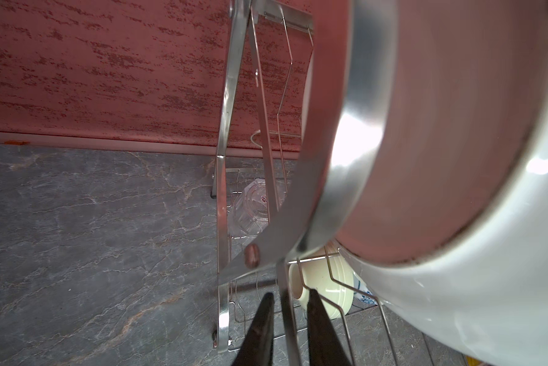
Operator: How much does the wrist need to advance for the fingertips to be even with the dish rack at [242, 289] in millimeters?
Robot: 196
Operator: Relative to the TCP, is the dish rack at [242, 289] off to the right? Reply YES or NO.
Robot: NO
